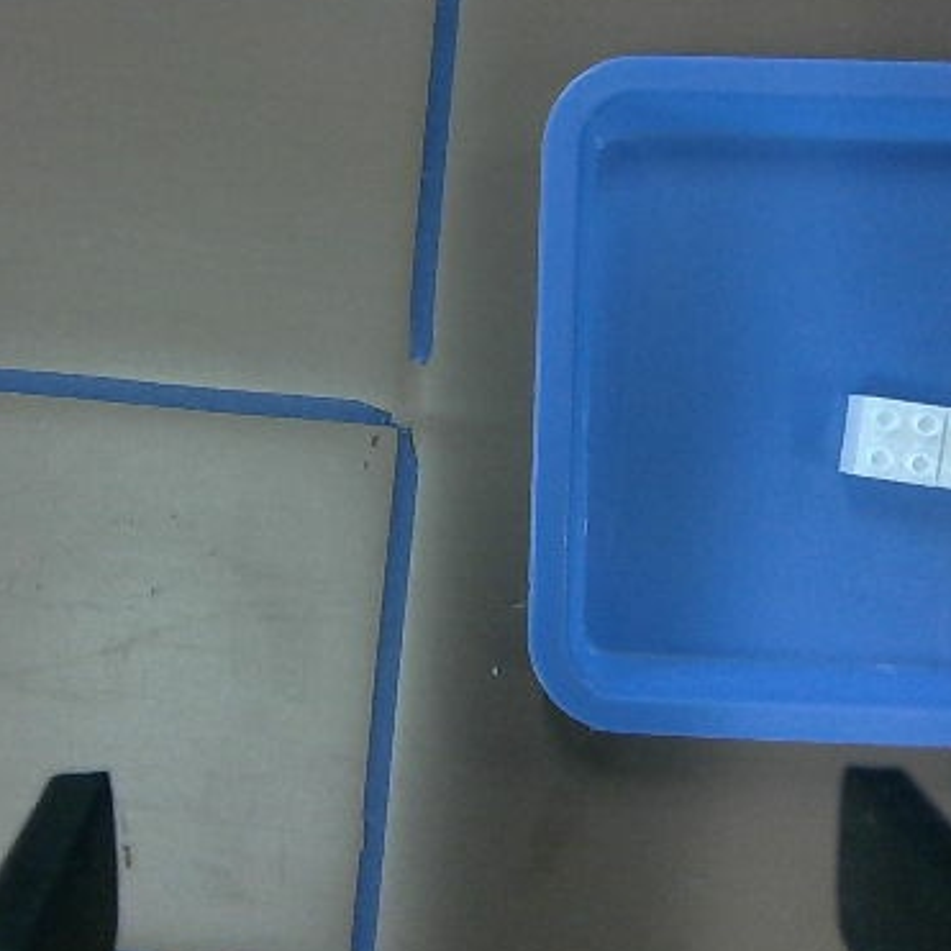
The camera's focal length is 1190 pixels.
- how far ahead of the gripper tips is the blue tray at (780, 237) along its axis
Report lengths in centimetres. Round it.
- Roughly 35 centimetres.
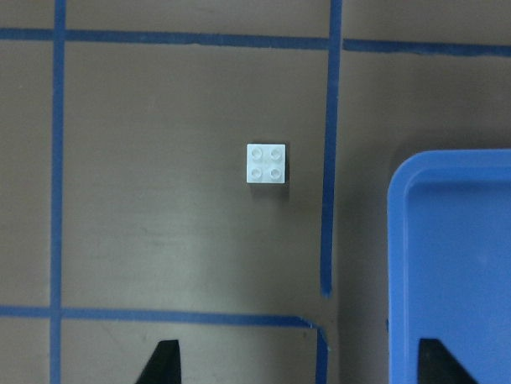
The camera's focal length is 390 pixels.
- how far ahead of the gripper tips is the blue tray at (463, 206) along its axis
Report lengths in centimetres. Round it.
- Roughly 19 centimetres.
